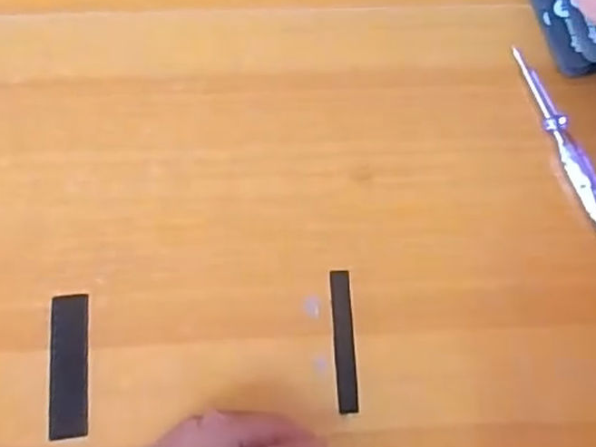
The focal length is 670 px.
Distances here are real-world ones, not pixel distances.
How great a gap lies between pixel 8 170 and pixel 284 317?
0.178 m

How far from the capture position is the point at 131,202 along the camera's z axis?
1.246 feet

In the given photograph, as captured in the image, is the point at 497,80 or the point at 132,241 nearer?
the point at 132,241

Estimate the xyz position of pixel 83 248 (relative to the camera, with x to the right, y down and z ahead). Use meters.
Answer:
(-0.118, 0.013, 0.368)

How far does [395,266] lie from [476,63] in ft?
0.451

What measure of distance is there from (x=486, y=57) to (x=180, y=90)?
191 millimetres

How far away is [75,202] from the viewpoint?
0.377 m

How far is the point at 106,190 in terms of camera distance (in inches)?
14.96

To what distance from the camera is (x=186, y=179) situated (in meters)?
0.387

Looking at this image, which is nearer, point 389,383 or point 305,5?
point 389,383

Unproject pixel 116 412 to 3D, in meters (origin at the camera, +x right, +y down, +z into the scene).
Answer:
(-0.093, 0.093, 0.352)

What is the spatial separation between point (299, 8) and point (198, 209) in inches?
5.63

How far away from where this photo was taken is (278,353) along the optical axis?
36.8cm

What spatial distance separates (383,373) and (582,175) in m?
0.164

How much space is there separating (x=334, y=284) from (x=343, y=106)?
0.104 metres

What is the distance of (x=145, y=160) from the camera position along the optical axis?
1.273 feet

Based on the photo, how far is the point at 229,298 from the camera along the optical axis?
0.371 meters

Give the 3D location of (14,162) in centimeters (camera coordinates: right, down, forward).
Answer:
(-16.6, -3.6, 38.0)

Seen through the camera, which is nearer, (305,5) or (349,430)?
(349,430)

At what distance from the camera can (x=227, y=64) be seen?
40.4 centimetres

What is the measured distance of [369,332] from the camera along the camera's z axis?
37.9 centimetres
